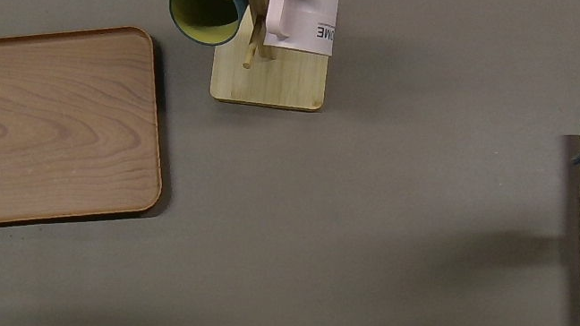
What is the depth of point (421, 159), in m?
0.868
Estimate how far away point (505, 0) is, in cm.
88.5
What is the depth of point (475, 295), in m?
0.848
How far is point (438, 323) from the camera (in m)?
0.848
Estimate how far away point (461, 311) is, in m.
0.845
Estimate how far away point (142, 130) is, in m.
0.854
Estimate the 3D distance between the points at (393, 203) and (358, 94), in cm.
16.5
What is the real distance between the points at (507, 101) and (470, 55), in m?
0.084
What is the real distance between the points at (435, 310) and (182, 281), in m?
0.352
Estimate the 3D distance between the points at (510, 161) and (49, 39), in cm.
67.9
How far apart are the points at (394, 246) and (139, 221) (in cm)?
35.7
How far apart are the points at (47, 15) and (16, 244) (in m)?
0.330
